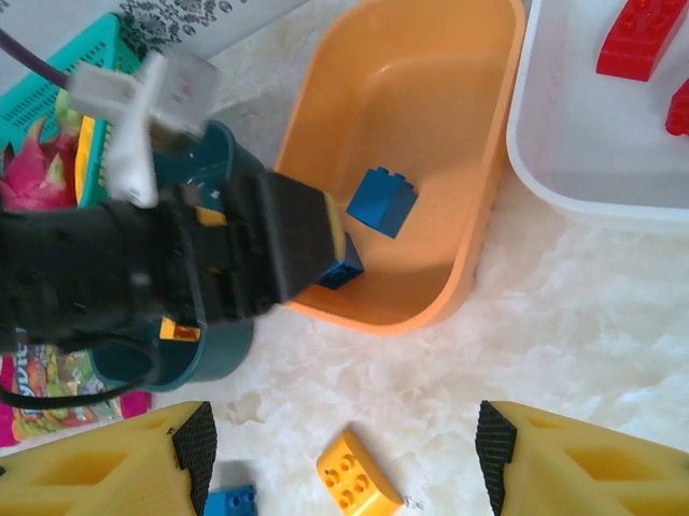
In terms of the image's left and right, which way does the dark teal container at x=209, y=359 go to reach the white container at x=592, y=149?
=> right
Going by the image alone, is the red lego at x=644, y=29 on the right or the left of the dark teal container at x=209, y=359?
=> right
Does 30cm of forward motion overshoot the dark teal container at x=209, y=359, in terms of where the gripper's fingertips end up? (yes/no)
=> yes
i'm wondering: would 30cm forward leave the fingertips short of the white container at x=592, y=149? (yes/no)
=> no
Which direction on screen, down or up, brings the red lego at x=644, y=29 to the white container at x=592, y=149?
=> down
